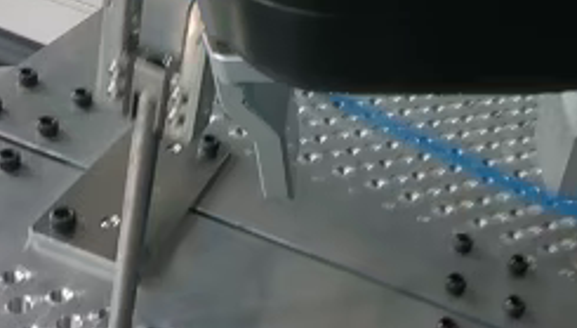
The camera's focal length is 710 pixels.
> Calculate the distance from pixel (453, 300) to pixel (95, 130). Measure in centimeters.
It's about 19.6 centimeters.
> How far from the camera would you say pixel (95, 130) is, in centimeters?
Depth: 37.2 centimeters.
> Which one is less deep in the scene, pixel (274, 291) or pixel (498, 199)?
Pixel (274, 291) is the nearer one.
> Q: distance between pixel (286, 284) and pixel (274, 291), in centimeters?
My estimate is 0.7 centimeters.
> So how far away from us is pixel (453, 300) in this picture, in centimeters?
It's about 33.5 centimeters away.
> how far away is pixel (69, 194) from the camera in this shot
Measure in centimeters.
33.0 centimeters from the camera.
> what is distance of pixel (253, 211) to the camera
Measure in centimeters.
Roughly 35.2 centimeters from the viewpoint.
> Please report the distance between the lens and pixel (286, 284). Measure in centimeters.
The depth is 32.2 centimeters.
